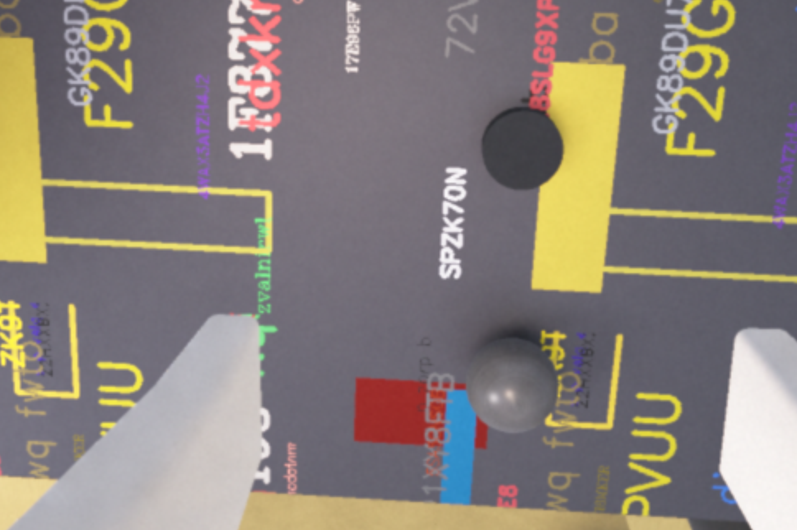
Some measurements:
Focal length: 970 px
The Euclidean distance from the gripper fingertips to the ball at (512, 385) is 30 cm.
The cap at (522, 148) lies to the gripper's right.
The side of the gripper that the surface at (68, 226) is on is the left.
The left-right offset of the surface at (4, 204) with respect to the end effector is 21 cm to the left.
The surface at (287, 372) lies roughly 35 cm from the fingertips.
The fingertips would come level with the cap at (522, 148) after a forward move of 30 cm.
